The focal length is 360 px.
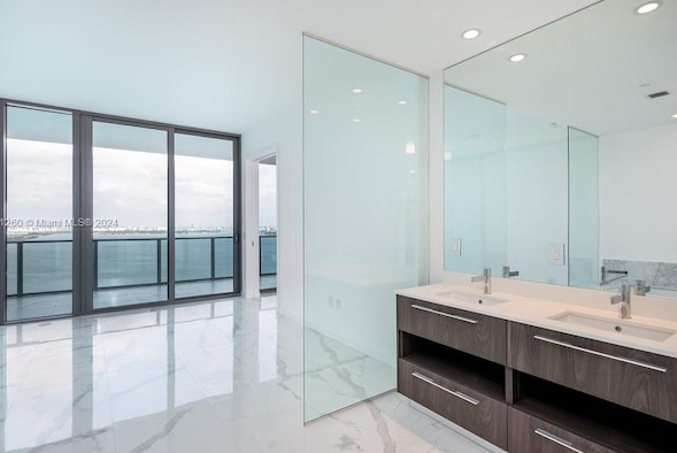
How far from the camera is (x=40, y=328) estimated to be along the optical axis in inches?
175

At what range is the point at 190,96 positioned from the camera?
4.35 m

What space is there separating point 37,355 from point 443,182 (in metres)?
4.16

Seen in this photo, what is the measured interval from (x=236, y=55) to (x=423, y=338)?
112 inches

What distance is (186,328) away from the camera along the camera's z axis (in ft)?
14.6

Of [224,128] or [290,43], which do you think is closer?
[290,43]

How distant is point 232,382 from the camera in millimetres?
2992

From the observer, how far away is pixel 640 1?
1.97 metres

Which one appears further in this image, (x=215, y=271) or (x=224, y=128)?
(x=215, y=271)

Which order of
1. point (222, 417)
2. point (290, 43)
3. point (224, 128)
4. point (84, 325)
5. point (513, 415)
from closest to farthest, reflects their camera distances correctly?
point (513, 415)
point (222, 417)
point (290, 43)
point (84, 325)
point (224, 128)

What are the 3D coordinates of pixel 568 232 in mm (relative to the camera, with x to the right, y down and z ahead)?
(1475, 40, 2351)

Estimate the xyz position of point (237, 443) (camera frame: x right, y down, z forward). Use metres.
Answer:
(-0.60, 1.28, 2.16)

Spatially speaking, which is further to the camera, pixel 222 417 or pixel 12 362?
pixel 12 362

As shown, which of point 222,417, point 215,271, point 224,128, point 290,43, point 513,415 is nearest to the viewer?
point 513,415

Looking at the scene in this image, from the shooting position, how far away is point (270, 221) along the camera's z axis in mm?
6373

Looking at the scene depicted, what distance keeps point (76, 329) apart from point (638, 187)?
5.60 m

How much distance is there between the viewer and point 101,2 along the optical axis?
2433mm

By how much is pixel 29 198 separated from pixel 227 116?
2786 millimetres

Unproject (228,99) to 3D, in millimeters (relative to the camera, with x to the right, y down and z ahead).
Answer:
(-1364, -1570, 4470)

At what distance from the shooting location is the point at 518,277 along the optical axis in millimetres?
2569

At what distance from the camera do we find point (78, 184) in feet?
16.4

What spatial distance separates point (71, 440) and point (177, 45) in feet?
9.63

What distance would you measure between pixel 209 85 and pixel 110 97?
1.39 meters
